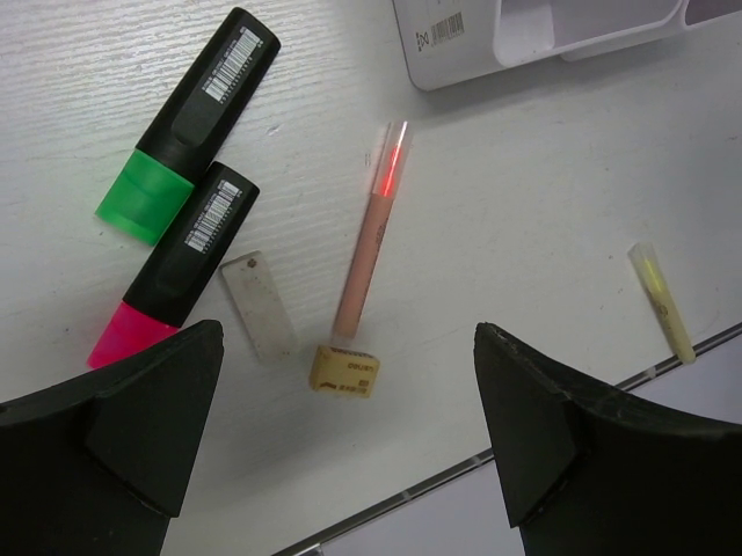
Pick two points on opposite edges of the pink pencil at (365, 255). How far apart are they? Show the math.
Physical span ~ 11.3 cm
Endpoints: (343, 336), (403, 122)
Apparent span = sqrt((403 - 343)**2 + (336 - 122)**2) = 222 px
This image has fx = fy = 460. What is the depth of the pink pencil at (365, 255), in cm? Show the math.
Depth = focal length * physical span / apparent span = 460 * 11.3 / 222 = 23.4 cm
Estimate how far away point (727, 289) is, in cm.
36.1
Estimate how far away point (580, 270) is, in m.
0.30
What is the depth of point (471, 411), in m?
0.29
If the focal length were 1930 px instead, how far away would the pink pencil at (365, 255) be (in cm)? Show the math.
Depth = focal length * physical span / apparent span = 1930 * 11.3 / 222 = 98.2 cm
